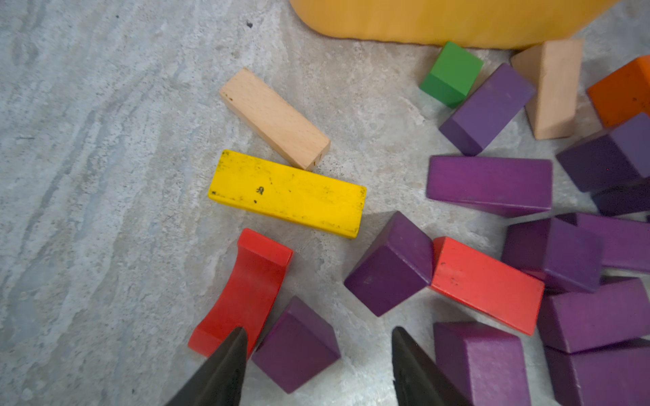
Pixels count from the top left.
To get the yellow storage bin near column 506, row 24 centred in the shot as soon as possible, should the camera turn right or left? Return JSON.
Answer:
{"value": "right"}
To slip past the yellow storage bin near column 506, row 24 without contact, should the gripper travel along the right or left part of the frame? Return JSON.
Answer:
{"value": "left"}
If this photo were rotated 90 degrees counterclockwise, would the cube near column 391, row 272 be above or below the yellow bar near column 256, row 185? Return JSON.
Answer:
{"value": "above"}
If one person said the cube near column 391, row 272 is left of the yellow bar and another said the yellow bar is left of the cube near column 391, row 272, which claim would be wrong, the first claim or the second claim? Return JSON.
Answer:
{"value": "the first claim"}
